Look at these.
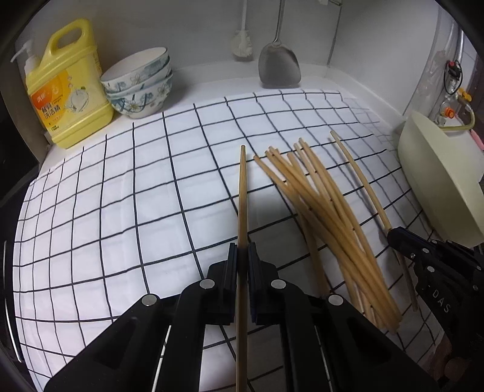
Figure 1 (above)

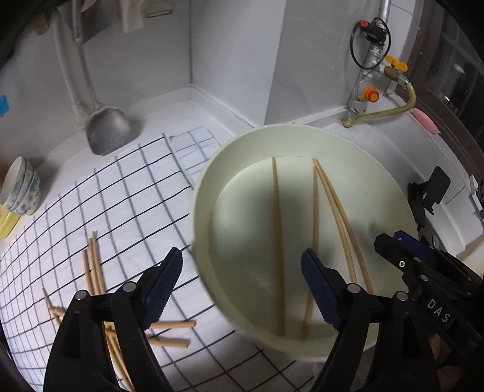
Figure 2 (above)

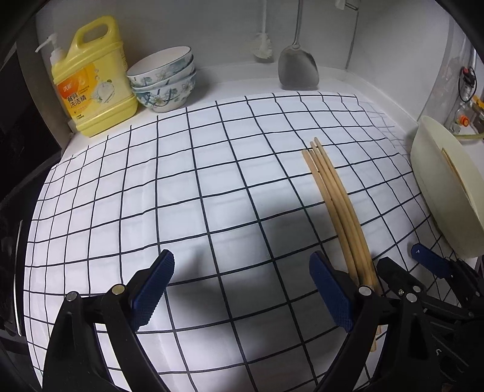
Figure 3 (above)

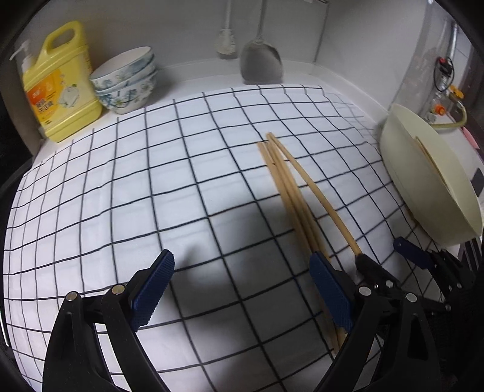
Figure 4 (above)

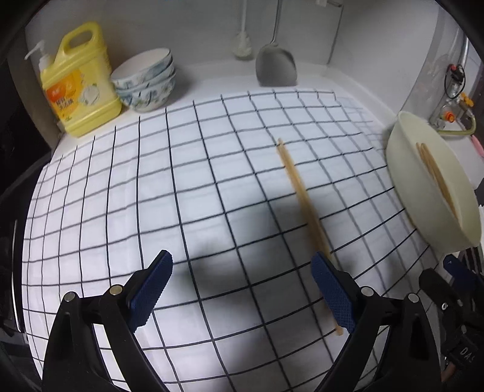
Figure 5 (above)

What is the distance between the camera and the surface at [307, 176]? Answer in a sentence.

It's roughly 0.221m from the lens.

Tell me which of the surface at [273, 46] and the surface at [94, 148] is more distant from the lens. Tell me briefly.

Farther: the surface at [273, 46]

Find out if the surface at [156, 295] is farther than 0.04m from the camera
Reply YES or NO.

YES

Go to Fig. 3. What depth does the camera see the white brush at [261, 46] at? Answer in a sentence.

The depth is 0.285m.

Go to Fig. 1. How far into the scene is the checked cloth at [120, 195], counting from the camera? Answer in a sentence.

It's about 0.171m away.

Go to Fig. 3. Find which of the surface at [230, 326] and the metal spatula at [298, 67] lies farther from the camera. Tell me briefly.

Farther: the metal spatula at [298, 67]

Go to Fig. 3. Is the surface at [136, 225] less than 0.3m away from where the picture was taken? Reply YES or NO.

YES

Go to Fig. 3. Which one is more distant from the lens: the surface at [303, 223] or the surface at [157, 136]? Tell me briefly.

Looks like the surface at [157, 136].

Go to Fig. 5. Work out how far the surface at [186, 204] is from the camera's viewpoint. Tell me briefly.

Roughly 0.194m.

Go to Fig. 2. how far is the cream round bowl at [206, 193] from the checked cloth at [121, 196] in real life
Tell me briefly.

0.160m

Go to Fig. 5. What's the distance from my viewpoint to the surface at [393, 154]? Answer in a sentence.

The surface at [393, 154] sits about 0.210m away.

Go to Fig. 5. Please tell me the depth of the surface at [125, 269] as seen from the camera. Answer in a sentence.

It's 0.152m away.

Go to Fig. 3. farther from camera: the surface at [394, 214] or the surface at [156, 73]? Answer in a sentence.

My answer is the surface at [156, 73].

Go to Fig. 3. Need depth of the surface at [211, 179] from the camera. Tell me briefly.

Looks like 0.195m.

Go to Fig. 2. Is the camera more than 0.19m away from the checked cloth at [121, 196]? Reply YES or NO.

YES

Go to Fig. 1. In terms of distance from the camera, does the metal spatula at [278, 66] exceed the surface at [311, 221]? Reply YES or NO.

YES

